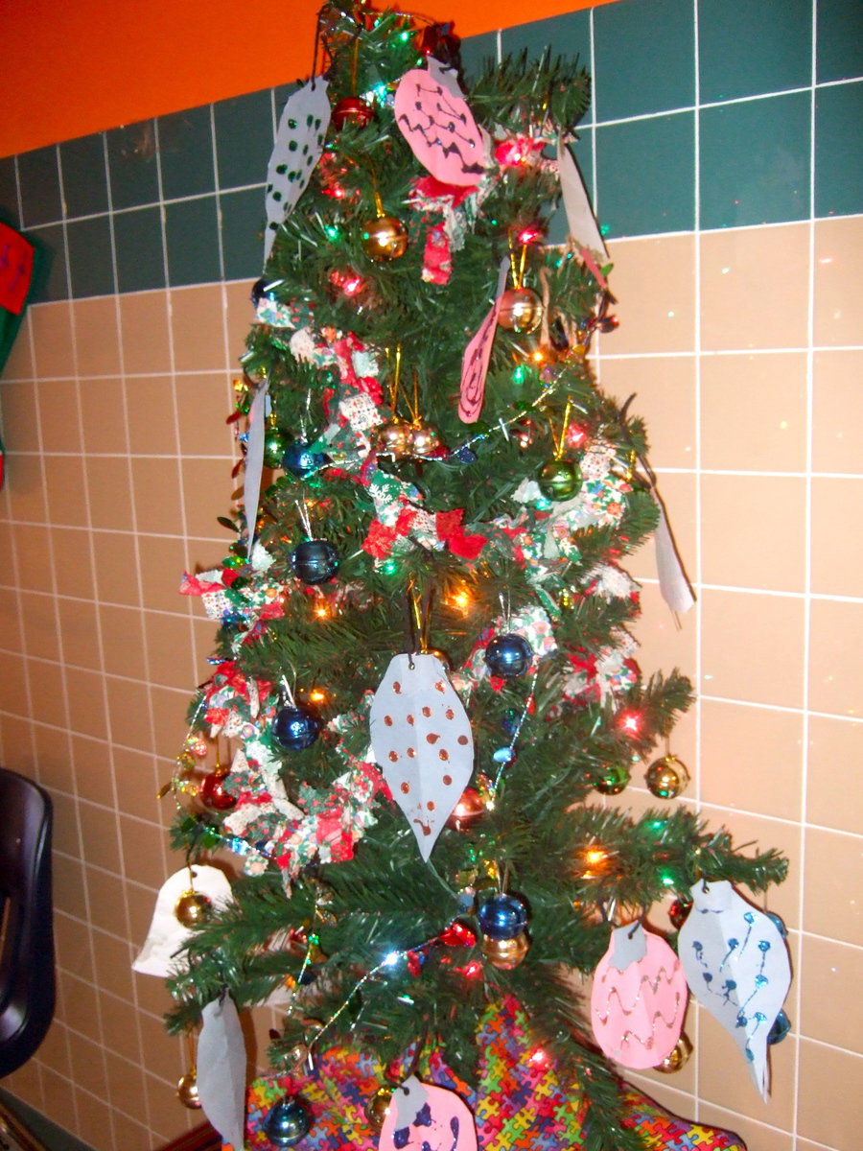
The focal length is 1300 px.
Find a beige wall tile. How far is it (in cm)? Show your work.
Location: (752, 759)
Opposite edges: (709, 700), (796, 819)
Span in the image = sqrt((796 - 709)**2 + (819 - 700)**2) = 147 px
Physical span ~ 13.1 cm
Distance = focal length * physical span / span in the image = 1300 * 13.1 / 147 = 115.9 cm
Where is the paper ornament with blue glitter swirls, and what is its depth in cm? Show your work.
Location: (735, 968)
Opposite edges: (710, 882), (765, 1097)
Span in the image = sqrt((765 - 710)**2 + (1097 - 882)**2) = 222 px
Physical span ~ 17.3 cm
Distance = focal length * physical span / span in the image = 1300 * 17.3 / 222 = 101.3 cm
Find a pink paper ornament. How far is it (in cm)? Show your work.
Location: (638, 998)
Opposite edges: (638, 1068), (639, 923)
Span in the image = sqrt((639 - 638)**2 + (1068 - 923)**2) = 145 px
Physical span ~ 11.2 cm
Distance = focal length * physical span / span in the image = 1300 * 11.2 / 145 = 100.4 cm
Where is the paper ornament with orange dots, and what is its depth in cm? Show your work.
Location: (421, 743)
Opposite edges: (412, 656), (428, 857)
Span in the image = sqrt((428 - 412)**2 + (857 - 656)**2) = 202 px
Physical span ~ 14.2 cm
Distance = focal length * physical span / span in the image = 1300 * 14.2 / 202 = 91.4 cm
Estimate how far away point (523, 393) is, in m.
0.976
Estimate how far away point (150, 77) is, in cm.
140.4
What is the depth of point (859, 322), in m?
1.035
